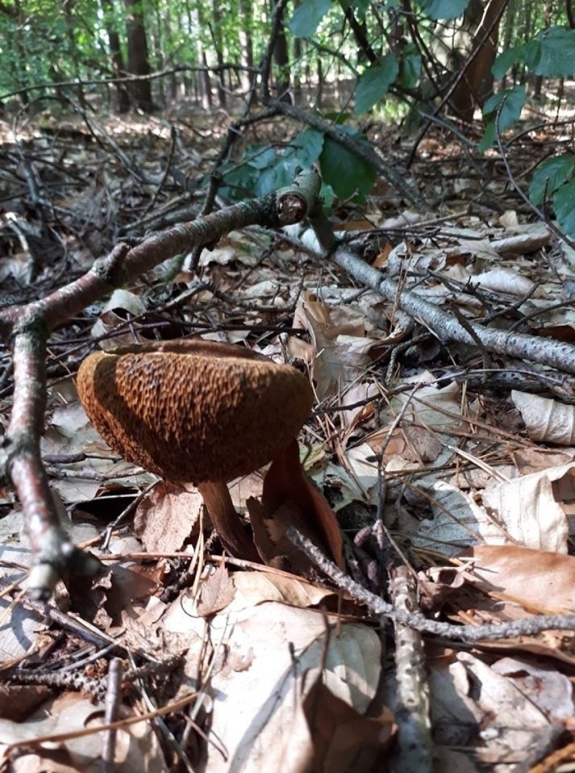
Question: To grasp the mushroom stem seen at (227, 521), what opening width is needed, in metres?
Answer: 0.010m

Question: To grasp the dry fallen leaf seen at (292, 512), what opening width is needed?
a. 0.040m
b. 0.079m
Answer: a

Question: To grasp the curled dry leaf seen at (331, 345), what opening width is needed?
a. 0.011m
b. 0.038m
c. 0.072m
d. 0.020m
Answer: b

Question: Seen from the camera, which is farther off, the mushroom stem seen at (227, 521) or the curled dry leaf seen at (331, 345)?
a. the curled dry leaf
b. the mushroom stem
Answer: a

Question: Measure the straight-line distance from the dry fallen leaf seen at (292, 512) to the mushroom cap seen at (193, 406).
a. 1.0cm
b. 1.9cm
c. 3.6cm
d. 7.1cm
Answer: d

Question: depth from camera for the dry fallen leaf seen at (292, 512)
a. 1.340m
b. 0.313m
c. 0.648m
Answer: b

